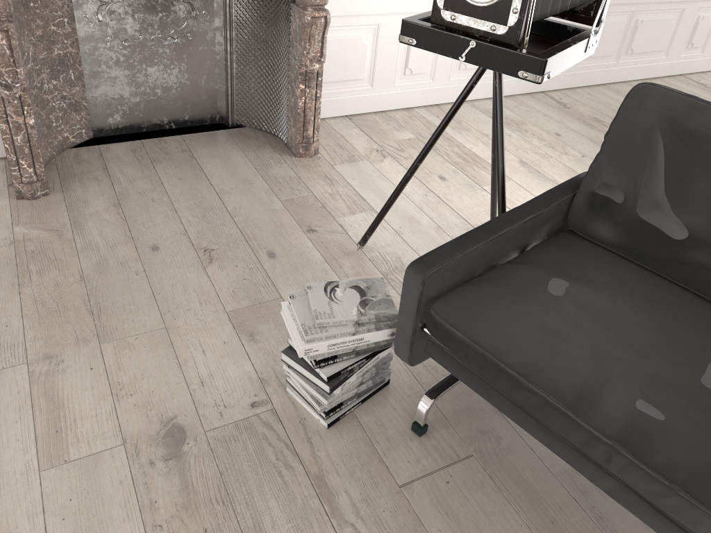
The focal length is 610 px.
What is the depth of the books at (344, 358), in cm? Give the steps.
Edge pixels: (287, 339), (390, 346)
Real span ≈ 31.5 cm
Span in pixels = √((390 − 287)² + (346 − 339)²) = 103 px
Distance = focal length × real span ÷ span in pixels = 610 × 31.5 ÷ 103 = 186.6 cm
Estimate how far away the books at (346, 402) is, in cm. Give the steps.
Edge pixels: (285, 386), (390, 382)
Real span ≈ 33.5 cm
Span in pixels = √((390 − 285)² + (386 − 382)²) = 105 px
Distance = focal length × real span ÷ span in pixels = 610 × 33.5 ÷ 105 = 194.6 cm
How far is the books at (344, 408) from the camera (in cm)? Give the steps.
Edge pixels: (285, 386), (389, 382)
Real span ≈ 33.5 cm
Span in pixels = √((389 − 285)² + (386 − 382)²) = 104 px
Distance = focal length × real span ÷ span in pixels = 610 × 33.5 ÷ 104 = 196.5 cm
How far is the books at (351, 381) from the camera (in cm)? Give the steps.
Edge pixels: (281, 361), (390, 363)
Real span ≈ 34.4 cm
Span in pixels = √((390 − 281)² + (363 − 361)²) = 109 px
Distance = focal length × real span ÷ span in pixels = 610 × 34.4 ÷ 109 = 192.5 cm
